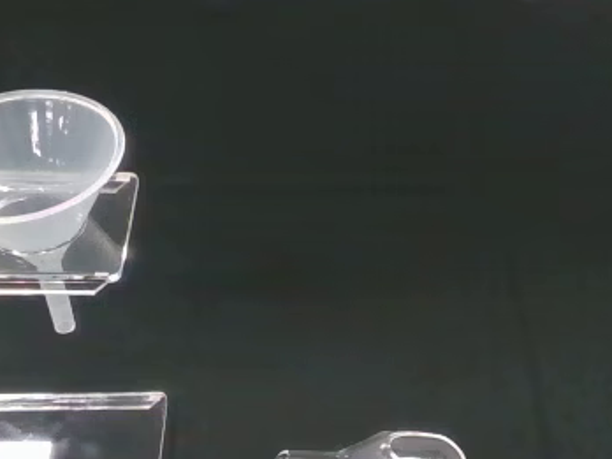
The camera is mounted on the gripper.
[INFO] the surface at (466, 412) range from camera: 63 cm
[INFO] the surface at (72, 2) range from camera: 101 cm
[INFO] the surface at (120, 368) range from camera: 66 cm
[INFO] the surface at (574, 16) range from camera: 99 cm
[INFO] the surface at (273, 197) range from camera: 79 cm
